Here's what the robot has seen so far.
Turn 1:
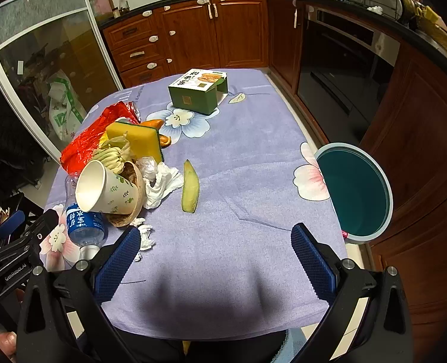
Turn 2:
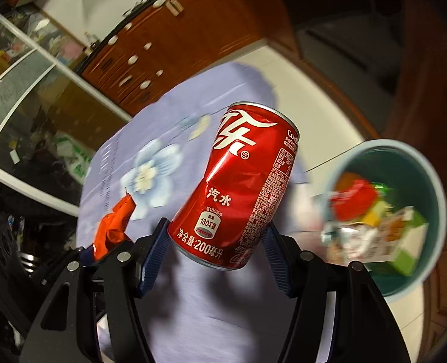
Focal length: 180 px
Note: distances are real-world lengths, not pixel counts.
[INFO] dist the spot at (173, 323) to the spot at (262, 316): 12 centimeters.
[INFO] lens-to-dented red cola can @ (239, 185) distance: 9 centimeters.
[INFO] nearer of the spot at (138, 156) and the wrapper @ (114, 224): The wrapper @ (114, 224).
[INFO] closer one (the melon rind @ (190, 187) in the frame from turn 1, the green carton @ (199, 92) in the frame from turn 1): The melon rind.
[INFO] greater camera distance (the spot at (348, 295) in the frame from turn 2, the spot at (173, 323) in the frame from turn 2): The spot at (173, 323) in the frame from turn 2.
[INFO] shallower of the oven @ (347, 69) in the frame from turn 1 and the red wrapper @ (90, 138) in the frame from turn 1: The red wrapper.
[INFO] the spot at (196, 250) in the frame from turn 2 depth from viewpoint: 9 centimeters.
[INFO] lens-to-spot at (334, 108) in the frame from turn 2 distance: 70 centimeters.
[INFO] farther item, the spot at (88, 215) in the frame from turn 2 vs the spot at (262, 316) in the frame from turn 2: The spot at (88, 215) in the frame from turn 2.
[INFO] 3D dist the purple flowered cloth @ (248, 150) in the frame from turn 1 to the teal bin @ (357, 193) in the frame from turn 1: 35 centimeters.
